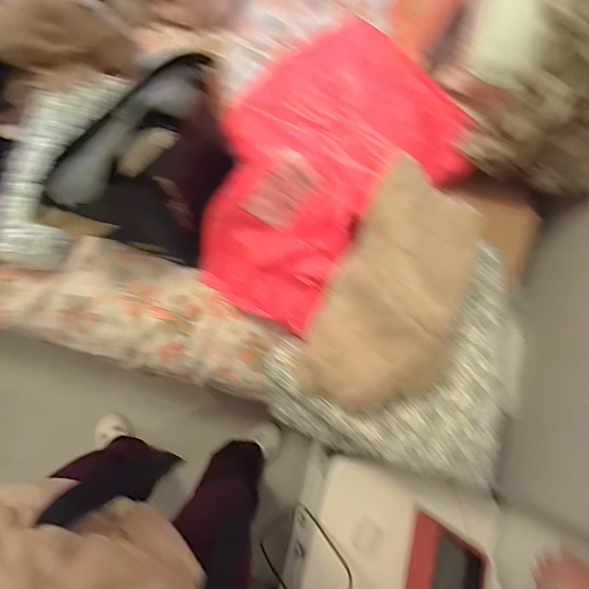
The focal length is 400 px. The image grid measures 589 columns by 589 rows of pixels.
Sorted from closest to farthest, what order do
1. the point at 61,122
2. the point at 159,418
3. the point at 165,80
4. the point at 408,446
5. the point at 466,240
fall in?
the point at 466,240 → the point at 408,446 → the point at 165,80 → the point at 61,122 → the point at 159,418

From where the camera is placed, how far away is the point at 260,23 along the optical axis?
860mm

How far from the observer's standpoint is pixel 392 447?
0.58 m

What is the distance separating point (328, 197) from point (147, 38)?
56.8 centimetres

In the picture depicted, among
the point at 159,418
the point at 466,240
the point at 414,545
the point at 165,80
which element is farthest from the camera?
the point at 159,418

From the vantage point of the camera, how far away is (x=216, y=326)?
0.78m

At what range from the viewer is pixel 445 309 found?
0.50 meters

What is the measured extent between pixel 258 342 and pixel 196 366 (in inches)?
6.25

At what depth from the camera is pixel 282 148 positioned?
23.47 inches

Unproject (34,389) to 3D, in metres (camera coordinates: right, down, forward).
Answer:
(-1.093, 0.400, 1.690)

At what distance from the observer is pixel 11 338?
5.228ft

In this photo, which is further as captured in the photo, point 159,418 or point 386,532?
point 159,418

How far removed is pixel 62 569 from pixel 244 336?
0.58 m

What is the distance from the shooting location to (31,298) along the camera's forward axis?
0.83m

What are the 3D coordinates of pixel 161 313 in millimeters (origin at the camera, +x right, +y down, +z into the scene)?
(-265, 38, 798)

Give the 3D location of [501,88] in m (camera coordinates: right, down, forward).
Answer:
(0.269, -0.266, 0.509)

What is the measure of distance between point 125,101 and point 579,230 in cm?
75.7

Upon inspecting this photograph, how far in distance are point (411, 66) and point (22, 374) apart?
179.8 centimetres

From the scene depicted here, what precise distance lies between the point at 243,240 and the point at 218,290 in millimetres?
132

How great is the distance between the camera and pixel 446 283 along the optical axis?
0.50 m

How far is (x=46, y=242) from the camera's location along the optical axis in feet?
2.40

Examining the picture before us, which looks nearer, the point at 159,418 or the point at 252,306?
the point at 252,306
